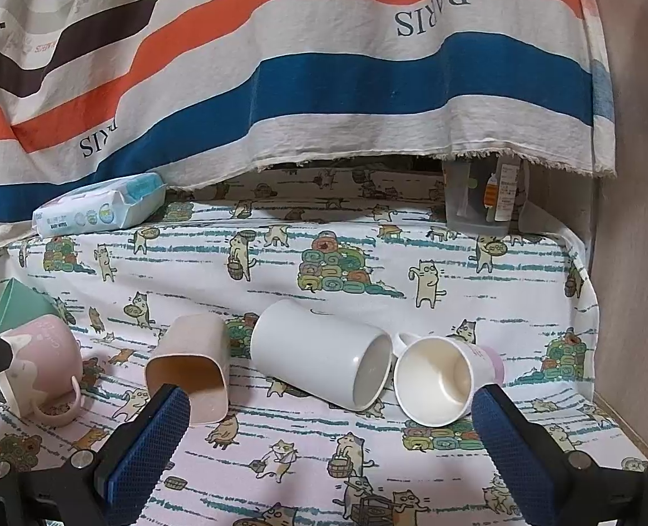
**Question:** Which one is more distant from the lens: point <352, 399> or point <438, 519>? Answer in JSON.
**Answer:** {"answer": "point <352, 399>"}

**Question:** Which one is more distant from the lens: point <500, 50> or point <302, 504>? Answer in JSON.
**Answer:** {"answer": "point <500, 50>"}

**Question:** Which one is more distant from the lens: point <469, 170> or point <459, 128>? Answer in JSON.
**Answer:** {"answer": "point <469, 170>"}

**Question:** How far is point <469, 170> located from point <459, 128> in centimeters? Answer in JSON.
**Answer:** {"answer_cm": 6.0}

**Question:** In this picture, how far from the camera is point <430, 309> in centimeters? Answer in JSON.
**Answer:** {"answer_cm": 34.8}

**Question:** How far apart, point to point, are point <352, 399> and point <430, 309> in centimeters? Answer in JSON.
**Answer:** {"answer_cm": 14.2}

